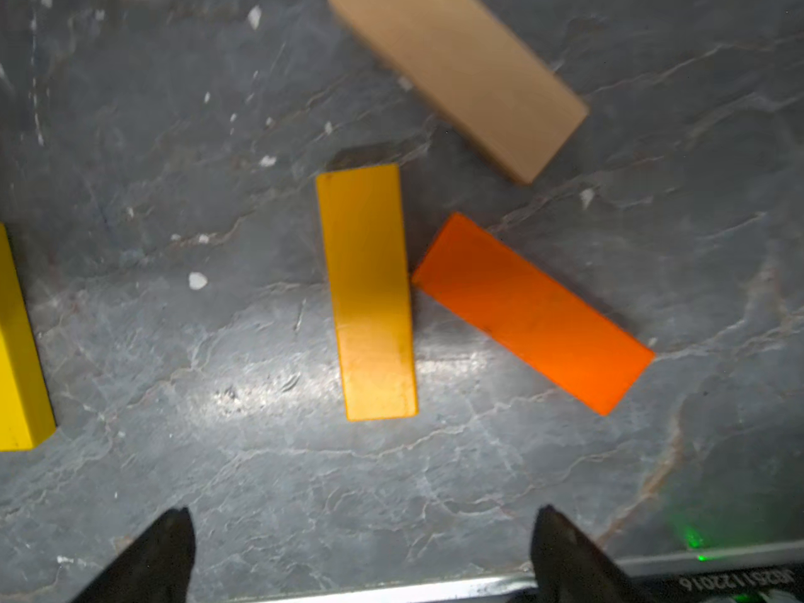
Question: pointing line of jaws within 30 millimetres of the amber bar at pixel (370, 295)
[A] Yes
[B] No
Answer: A

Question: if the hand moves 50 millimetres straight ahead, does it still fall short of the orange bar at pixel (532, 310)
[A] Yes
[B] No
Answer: A

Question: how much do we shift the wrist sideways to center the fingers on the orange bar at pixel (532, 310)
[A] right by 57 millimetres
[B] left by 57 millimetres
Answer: A

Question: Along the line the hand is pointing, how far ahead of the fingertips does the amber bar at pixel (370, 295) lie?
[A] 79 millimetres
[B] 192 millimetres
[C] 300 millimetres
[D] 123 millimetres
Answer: A

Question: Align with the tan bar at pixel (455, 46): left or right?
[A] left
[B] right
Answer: B

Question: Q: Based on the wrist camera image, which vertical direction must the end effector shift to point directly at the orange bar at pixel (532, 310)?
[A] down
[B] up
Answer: B

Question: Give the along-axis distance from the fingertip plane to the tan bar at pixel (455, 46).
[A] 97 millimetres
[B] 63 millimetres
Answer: A

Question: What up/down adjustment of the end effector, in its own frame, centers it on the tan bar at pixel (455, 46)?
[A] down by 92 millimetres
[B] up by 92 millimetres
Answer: B

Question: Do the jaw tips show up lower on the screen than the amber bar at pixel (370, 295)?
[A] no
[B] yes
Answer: B

